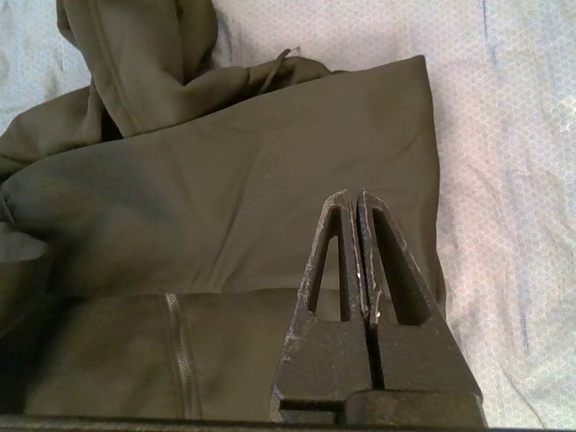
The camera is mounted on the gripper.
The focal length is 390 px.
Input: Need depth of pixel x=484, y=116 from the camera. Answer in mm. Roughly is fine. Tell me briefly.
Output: Approximately 358 mm.
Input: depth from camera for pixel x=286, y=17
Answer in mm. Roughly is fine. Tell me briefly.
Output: Somewhere near 415 mm.
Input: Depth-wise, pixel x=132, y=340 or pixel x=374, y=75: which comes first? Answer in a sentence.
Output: Pixel x=374, y=75 is closer.
